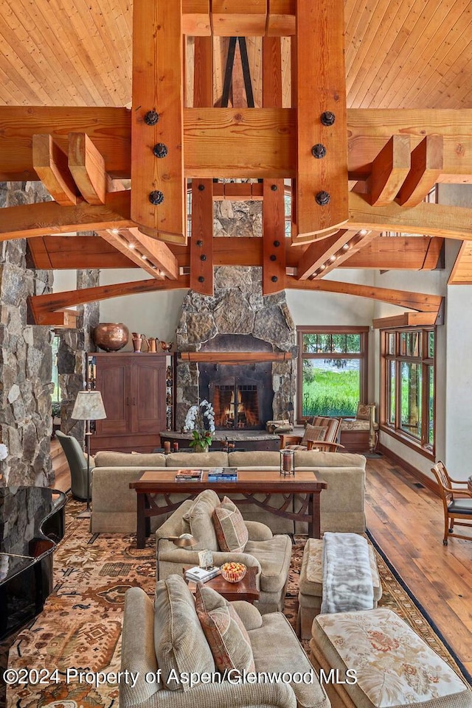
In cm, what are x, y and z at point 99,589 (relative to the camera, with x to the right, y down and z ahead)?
(-113, 197, 407)

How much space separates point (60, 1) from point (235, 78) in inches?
142

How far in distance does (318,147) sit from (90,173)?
94 centimetres

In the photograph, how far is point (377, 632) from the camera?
8.64 feet

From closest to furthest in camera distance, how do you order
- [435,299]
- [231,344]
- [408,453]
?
1. [435,299]
2. [408,453]
3. [231,344]

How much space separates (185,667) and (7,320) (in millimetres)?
4655

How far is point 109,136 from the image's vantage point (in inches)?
86.3

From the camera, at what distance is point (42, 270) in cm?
627

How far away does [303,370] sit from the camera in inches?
401

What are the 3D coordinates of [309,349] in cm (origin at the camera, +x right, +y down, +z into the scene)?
(154, -9, 1023)

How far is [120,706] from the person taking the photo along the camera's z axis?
1952 millimetres

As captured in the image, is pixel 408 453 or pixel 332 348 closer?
pixel 408 453

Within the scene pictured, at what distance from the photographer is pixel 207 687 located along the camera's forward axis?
2.04 meters

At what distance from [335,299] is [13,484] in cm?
696

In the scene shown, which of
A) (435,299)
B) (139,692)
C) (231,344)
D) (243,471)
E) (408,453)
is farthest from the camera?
(231,344)

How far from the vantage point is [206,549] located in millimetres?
3648

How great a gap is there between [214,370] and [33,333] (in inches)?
159

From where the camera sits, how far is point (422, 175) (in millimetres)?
1959

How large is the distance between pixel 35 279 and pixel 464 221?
544 cm

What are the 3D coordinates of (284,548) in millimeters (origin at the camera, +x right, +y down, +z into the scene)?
(398, 1606, 4031)

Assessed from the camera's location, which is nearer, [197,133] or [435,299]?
[197,133]

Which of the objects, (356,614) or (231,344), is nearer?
(356,614)

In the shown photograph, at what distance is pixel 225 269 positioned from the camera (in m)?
9.59
